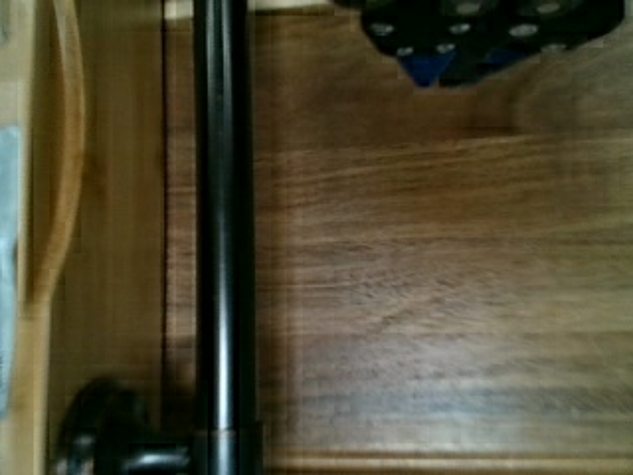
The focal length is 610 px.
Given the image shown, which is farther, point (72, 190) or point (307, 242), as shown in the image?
point (307, 242)

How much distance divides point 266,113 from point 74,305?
0.132 meters

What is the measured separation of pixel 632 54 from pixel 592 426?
16.1cm

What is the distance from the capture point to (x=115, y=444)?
0.653ft

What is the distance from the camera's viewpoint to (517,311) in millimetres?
259

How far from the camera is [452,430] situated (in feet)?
0.840

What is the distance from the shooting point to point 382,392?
0.863 ft

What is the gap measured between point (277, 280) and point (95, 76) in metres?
0.114

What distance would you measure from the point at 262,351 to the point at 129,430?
0.080 metres

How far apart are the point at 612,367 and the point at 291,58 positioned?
0.647 feet

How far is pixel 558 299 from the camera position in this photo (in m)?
0.257

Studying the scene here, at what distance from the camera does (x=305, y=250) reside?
279 millimetres

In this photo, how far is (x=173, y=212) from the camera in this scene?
0.292 m

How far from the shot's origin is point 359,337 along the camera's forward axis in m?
0.268

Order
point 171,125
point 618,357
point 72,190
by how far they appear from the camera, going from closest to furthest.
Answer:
1. point 72,190
2. point 618,357
3. point 171,125

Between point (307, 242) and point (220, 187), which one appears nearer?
point (220, 187)

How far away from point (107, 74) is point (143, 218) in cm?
6.2

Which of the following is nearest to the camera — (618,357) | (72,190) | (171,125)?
(72,190)

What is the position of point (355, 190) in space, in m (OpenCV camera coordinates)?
(0.018, -0.021, 0.279)

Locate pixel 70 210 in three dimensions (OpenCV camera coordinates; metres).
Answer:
(-0.084, -0.009, 0.210)

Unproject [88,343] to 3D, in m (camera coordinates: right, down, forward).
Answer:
(-0.080, 0.037, 0.214)

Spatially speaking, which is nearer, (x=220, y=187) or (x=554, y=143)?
(x=220, y=187)

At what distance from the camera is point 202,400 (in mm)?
207
